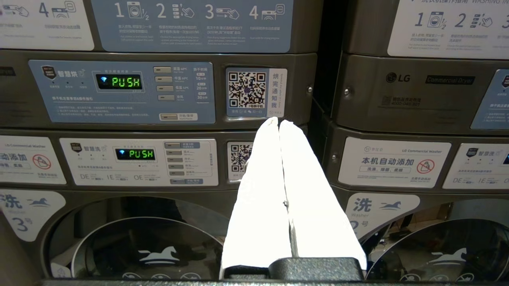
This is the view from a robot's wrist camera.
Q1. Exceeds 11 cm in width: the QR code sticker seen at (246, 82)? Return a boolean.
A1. false

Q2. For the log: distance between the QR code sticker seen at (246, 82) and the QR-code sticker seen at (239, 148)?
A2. 12.4 cm

